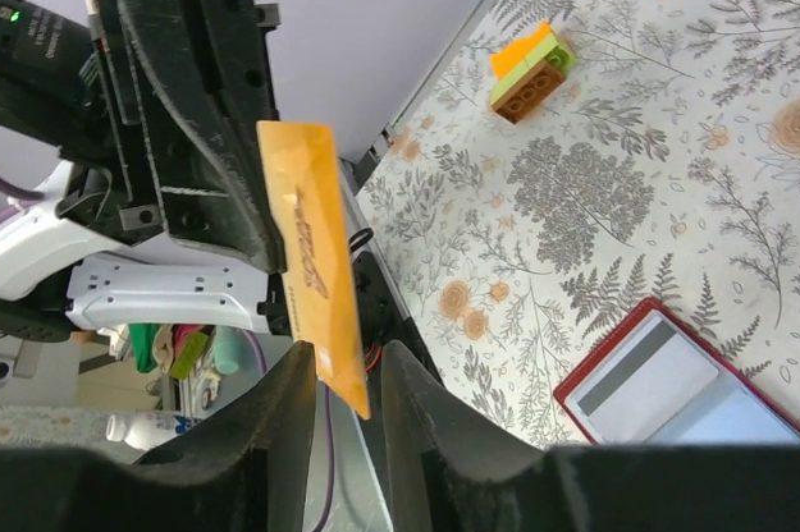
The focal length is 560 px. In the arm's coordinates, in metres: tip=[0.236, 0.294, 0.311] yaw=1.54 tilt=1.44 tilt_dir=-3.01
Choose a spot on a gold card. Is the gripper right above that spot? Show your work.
Gold card: at (295, 143)
Where the gripper would land: (778, 462)
Offset right in the image ≈ 0.012 m (as if seen from straight overhead; perspective puts the point's pixel left of the landing spot)
Offset up in the image ≈ 0.049 m
Image right, in the arm's axes = (cos(yaw), sin(yaw)) = (cos(1.54), sin(1.54)) = (0.031, 1.000)
Image up, in the arm's axes = (-sin(yaw), cos(yaw)) = (-1.000, 0.031)
Move = offset right · image right + offset up · image up = 0.012 · (0.031, 1.000) + 0.049 · (-1.000, 0.031) = (-0.049, 0.014) m
Target = tip + move = (0.236, 0.294) + (-0.049, 0.014) = (0.187, 0.308) m
Distance to move = √((-0.049)² + 0.014²) = 0.051 m
Lined up (within 0.02 m)? 0.051 ≥ 0.02, so no
